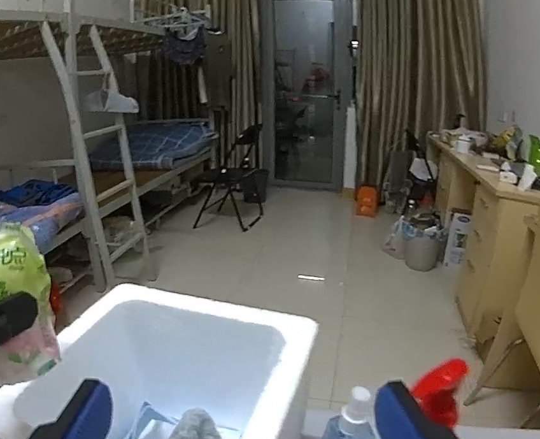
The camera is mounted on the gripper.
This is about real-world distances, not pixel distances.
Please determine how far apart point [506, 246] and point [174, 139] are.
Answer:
Around 2.68m.
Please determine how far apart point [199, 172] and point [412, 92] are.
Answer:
Around 2.08m.
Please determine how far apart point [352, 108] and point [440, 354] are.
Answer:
Around 2.57m.
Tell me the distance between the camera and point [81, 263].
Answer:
Around 2.13m.
